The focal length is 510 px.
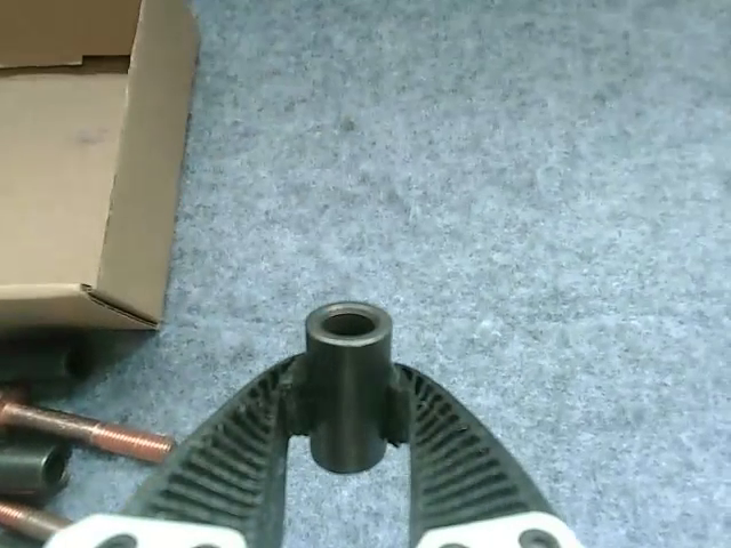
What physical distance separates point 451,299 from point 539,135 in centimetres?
8.5

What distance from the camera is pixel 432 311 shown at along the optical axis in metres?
0.206

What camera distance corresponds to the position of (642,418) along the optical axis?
7.48 inches

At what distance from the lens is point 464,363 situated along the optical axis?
199 mm

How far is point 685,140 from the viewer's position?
0.727ft

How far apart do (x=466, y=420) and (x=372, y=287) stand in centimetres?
11.3

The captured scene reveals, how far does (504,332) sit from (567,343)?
24mm

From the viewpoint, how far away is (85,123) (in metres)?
0.241

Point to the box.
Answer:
[104,194]

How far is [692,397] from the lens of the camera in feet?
0.626

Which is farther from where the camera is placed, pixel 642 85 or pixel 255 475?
pixel 642 85

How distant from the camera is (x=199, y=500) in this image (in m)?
0.081

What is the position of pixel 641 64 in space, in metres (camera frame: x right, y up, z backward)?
(0.119, 0.095, -0.234)

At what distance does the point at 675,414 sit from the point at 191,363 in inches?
7.29

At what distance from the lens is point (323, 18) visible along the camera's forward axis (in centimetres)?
25.3

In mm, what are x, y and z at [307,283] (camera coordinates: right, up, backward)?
(-29, -4, -213)

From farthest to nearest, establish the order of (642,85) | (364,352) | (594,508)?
(642,85)
(594,508)
(364,352)

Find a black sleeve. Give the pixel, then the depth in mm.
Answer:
(348,344), 108 mm

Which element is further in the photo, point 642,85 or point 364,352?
point 642,85
